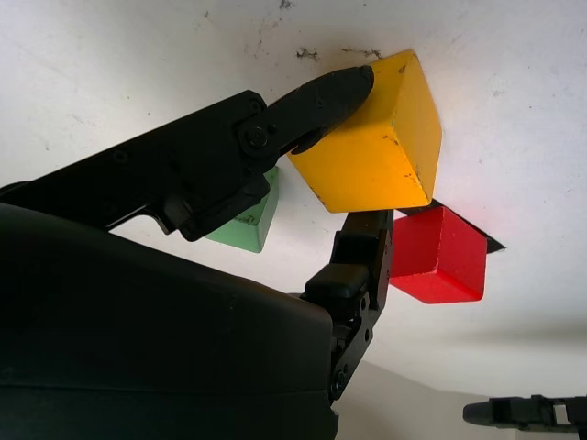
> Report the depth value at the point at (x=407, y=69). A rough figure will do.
approximately 5 inches
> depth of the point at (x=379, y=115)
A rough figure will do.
approximately 5 inches
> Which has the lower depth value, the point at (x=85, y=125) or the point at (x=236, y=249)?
the point at (x=85, y=125)
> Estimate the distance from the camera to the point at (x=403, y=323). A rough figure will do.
approximately 20 inches
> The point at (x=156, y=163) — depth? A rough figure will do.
approximately 3 inches
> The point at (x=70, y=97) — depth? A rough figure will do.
approximately 10 inches
